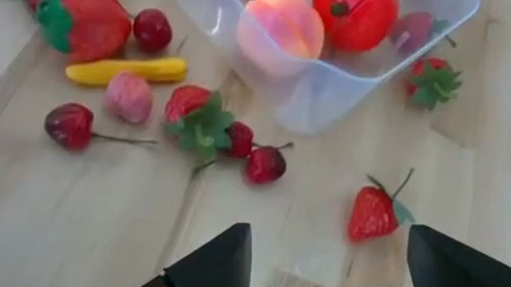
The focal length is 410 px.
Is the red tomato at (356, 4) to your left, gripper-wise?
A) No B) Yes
A)

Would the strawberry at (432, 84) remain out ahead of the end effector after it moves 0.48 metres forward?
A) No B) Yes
A)

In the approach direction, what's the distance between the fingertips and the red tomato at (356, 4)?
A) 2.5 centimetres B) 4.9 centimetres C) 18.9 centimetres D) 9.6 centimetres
C)

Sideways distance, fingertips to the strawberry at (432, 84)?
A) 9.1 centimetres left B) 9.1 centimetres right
B)

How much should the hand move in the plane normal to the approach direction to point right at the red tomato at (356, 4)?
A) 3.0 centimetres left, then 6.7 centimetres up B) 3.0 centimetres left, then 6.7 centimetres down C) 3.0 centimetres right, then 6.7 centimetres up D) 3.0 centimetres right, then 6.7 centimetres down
C)

